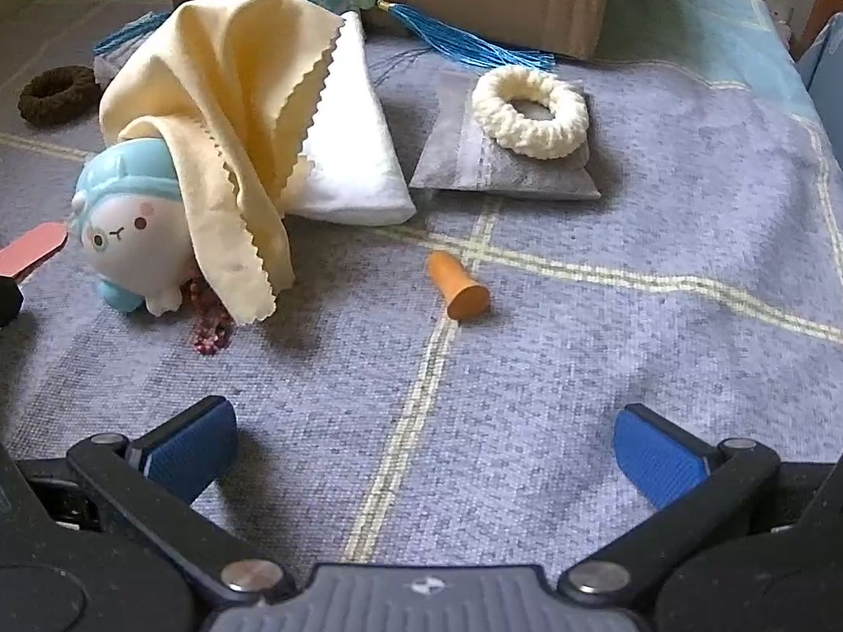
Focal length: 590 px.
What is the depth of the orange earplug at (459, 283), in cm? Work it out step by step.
Physical span ≈ 2.4 cm
Edge pixels: (444, 251), (475, 319)
Apparent span = √((475 - 444)² + (319 - 251)²) = 75 px
Distance = focal length × physical span / apparent span = 590 × 2.4 / 75 = 18.9 cm
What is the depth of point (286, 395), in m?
0.159
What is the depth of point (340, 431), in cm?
15.2
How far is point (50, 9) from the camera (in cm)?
34.9
